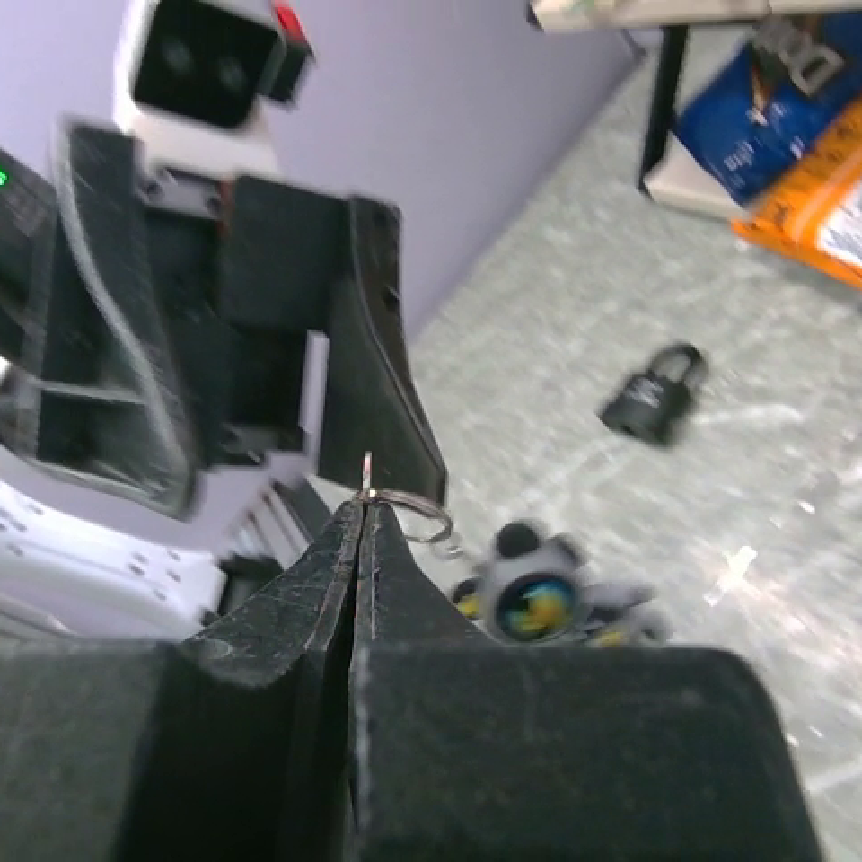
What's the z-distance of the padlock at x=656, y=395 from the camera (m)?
0.54 metres
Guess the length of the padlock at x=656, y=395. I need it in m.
0.09 metres
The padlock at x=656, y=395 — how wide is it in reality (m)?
0.05 metres
